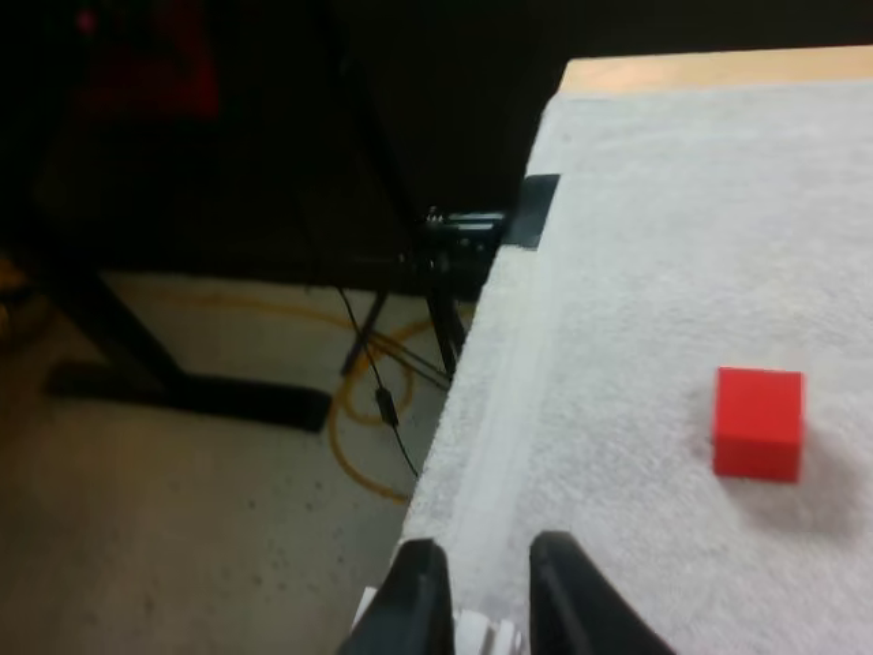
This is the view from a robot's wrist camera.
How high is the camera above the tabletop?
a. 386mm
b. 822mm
a
